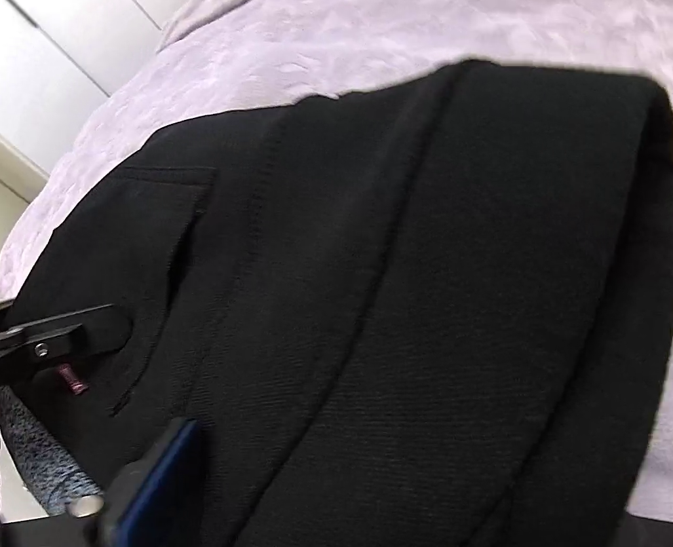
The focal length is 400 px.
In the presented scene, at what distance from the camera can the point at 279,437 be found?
3.44 inches

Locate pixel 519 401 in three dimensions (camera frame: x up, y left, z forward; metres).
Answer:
(-0.024, -0.035, 0.068)

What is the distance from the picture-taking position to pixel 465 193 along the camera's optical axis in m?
0.08

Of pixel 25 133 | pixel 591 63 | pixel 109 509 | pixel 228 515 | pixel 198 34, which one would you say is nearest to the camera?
pixel 109 509

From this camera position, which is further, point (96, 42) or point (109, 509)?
point (96, 42)

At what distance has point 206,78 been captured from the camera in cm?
35.8

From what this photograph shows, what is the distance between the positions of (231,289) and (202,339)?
18 millimetres

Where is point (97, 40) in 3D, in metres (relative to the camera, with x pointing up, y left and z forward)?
(0.902, 0.893, 1.128)

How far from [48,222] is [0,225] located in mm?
1551

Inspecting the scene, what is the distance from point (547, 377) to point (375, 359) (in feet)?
0.12

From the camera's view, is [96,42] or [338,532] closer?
[338,532]

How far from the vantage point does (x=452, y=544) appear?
2.39 inches

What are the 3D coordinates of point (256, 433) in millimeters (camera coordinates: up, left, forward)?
(-39, 20, 91)

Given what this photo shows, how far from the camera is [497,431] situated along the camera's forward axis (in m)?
0.07

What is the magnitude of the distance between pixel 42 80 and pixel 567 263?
1579mm

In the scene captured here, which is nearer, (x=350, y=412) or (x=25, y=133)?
(x=350, y=412)

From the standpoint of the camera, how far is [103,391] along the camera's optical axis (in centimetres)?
12.9

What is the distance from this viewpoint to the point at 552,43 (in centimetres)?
18.2

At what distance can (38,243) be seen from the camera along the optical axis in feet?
1.33

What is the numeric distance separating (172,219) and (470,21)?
225mm

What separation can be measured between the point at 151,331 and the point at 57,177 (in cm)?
54.4

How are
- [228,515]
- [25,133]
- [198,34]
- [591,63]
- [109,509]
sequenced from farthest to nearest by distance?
[25,133]
[198,34]
[591,63]
[228,515]
[109,509]

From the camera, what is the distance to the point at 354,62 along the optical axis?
0.23 meters
